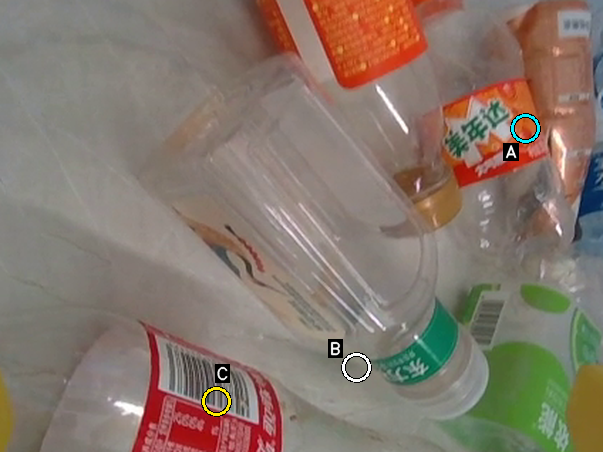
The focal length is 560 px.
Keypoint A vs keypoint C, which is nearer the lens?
Keypoint C
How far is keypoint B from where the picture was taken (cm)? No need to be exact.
26 centimeters
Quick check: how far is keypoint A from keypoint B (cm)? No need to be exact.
14 centimeters
